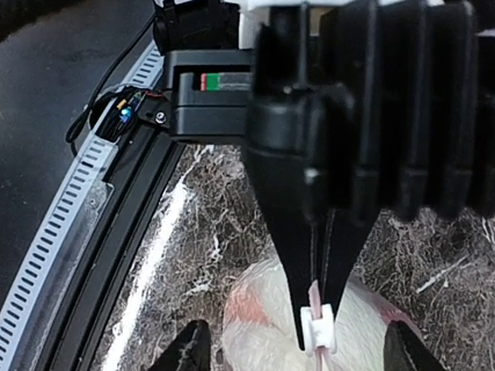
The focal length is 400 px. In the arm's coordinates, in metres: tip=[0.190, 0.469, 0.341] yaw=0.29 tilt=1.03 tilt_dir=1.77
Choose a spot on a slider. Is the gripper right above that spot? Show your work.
Slider: pixel (319, 327)
Spot straight below the gripper: (248, 361)
Gap right in the picture ≈ 0.011 m
Gap up in the picture ≈ 0.006 m
Picture right, in the arm's axes = (cos(yaw), sin(yaw)) = (cos(0.29), sin(0.29)) = (0.958, 0.286)
Picture up, in the arm's axes = (-sin(yaw), cos(yaw)) = (-0.286, 0.958)
Move = gap right · picture right + gap up · picture up = 0.011 · (0.958, 0.286) + 0.006 · (-0.286, 0.958) = (0.009, 0.009) m
Goal = tip + move = (0.190, 0.469) + (0.009, 0.009) = (0.199, 0.478) m
Distance to move = √(0.009² + 0.009²) = 0.013 m
Lined up (within 0.02 m)? 0.013 < 0.02, so yes
